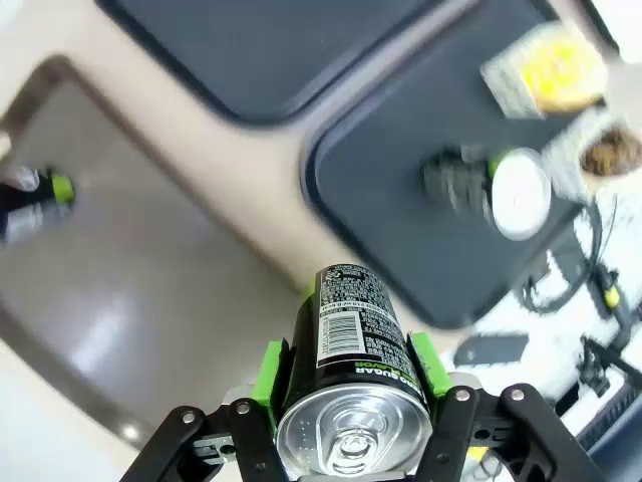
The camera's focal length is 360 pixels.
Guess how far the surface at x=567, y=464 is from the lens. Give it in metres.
0.062 m.
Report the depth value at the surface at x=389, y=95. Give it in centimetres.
28.9 cm.
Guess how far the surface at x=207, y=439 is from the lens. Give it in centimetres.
8.9 cm.
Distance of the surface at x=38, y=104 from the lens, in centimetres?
23.9 cm.
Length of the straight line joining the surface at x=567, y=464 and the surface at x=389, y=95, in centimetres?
29.0 cm.
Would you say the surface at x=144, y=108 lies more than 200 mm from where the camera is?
Yes.
